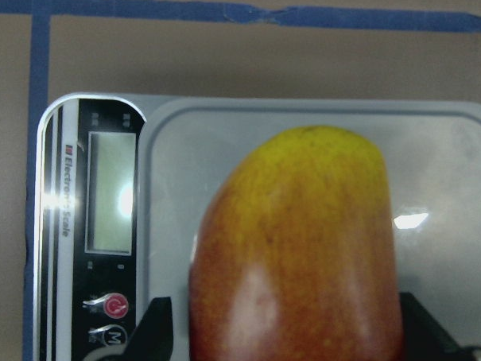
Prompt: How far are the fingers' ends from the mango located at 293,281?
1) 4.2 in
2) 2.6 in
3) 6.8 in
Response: 2

